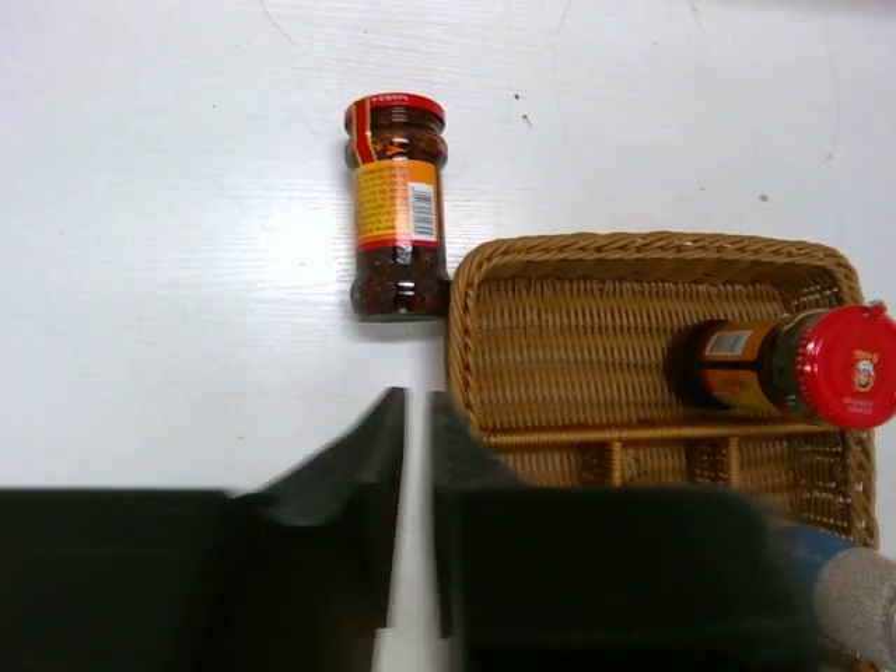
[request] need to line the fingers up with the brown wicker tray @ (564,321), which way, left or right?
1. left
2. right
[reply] 2.
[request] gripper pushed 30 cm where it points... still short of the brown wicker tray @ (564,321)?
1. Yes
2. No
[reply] 2.
